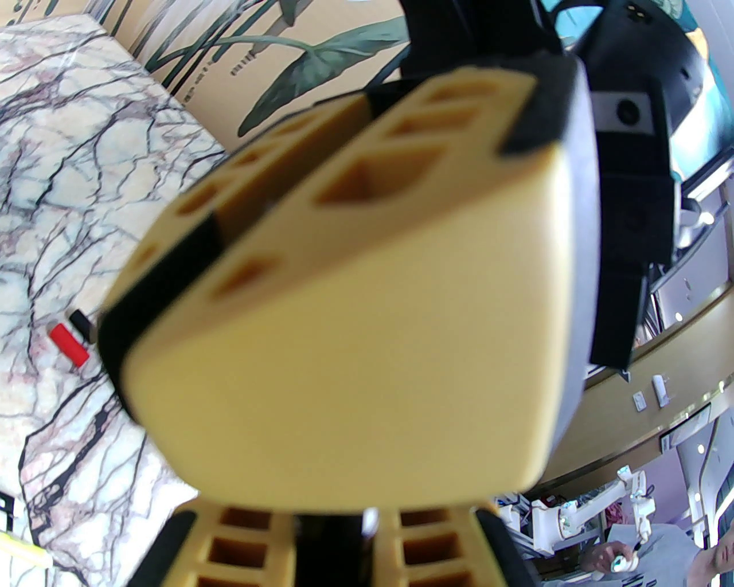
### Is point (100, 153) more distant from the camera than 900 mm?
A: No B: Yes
A

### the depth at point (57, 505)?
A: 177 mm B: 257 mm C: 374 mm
A

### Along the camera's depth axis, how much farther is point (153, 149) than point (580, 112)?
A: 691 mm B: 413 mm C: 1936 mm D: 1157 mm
B

